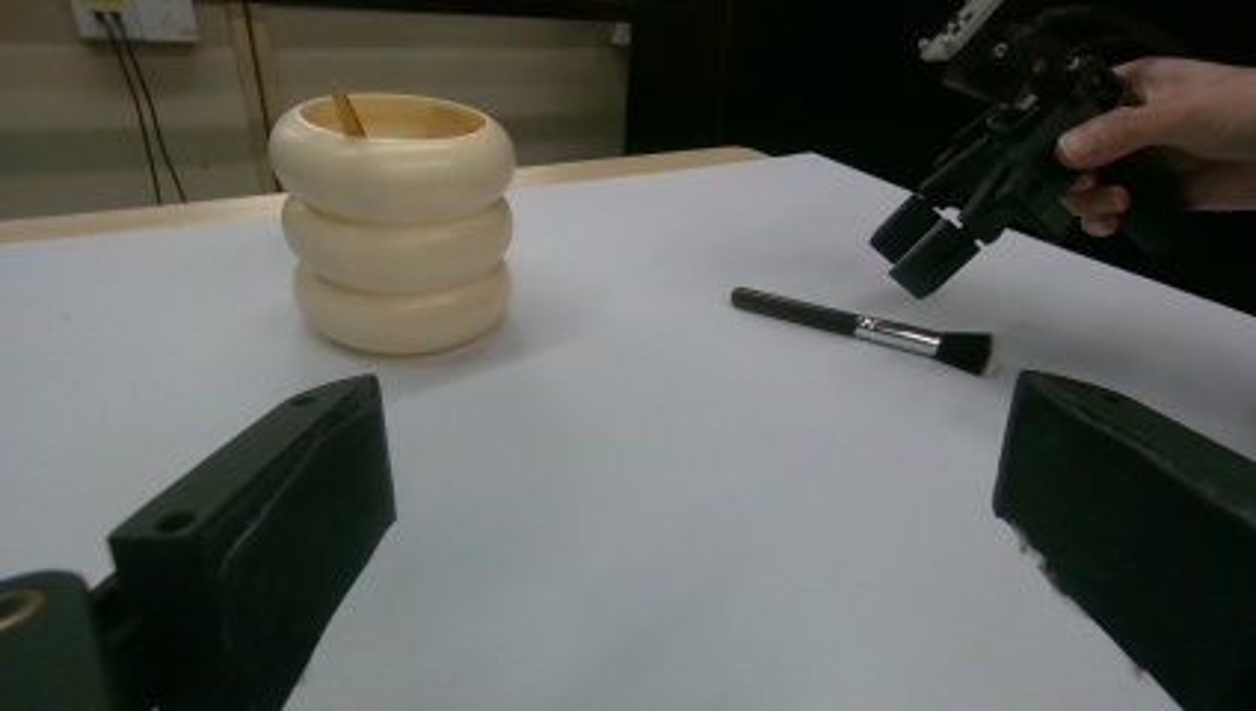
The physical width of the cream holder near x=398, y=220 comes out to 3.8 in.
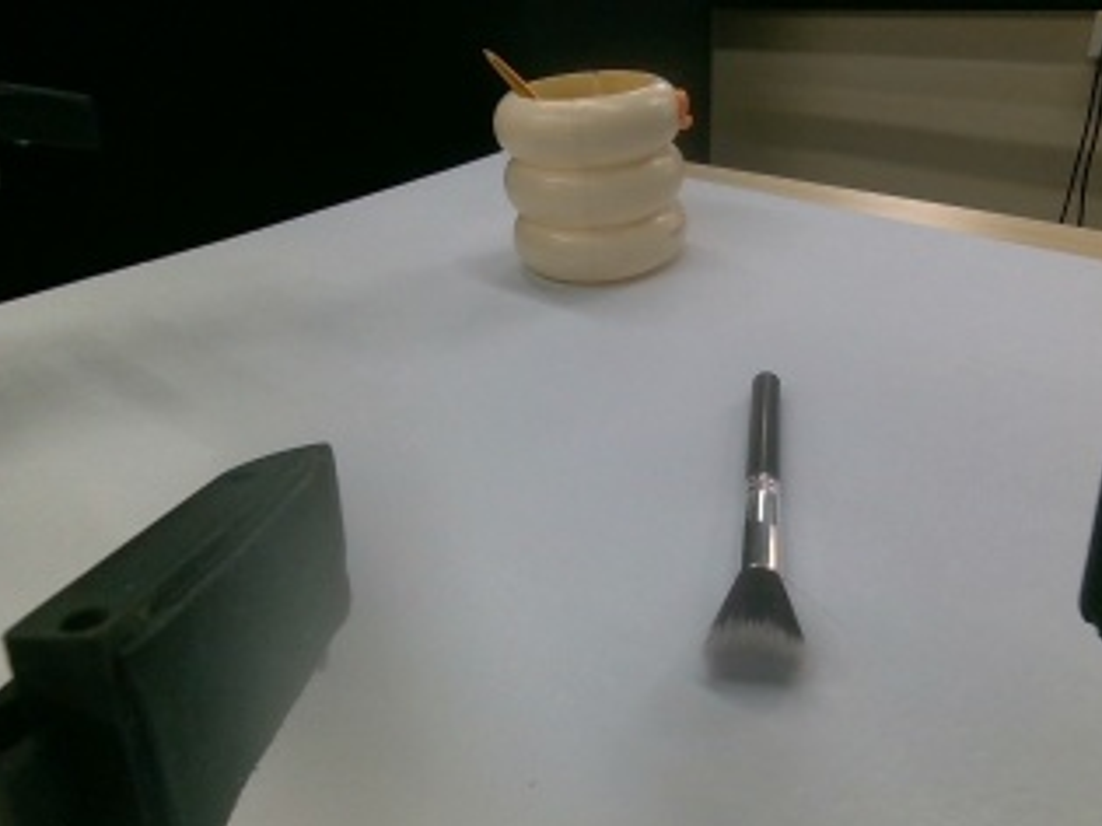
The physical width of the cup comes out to 3.9 in.
